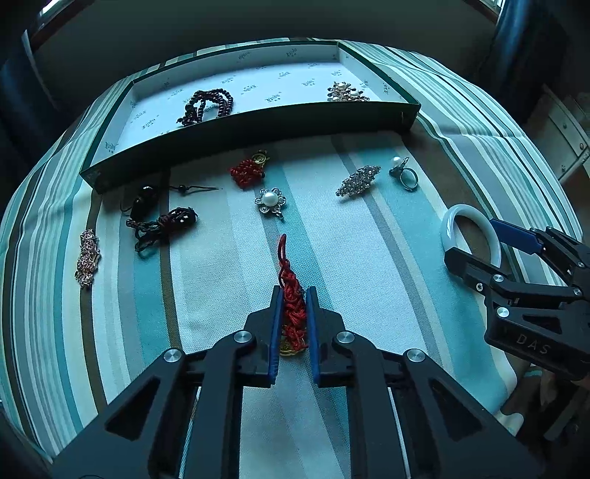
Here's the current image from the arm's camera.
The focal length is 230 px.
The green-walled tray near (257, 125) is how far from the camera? Close to 161 mm.
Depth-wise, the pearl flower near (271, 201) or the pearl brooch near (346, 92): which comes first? The pearl flower, it seems.
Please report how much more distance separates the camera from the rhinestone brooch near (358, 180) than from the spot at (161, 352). 48 mm, approximately.
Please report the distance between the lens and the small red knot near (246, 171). Looks like 156 mm.
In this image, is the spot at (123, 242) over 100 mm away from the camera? Yes.
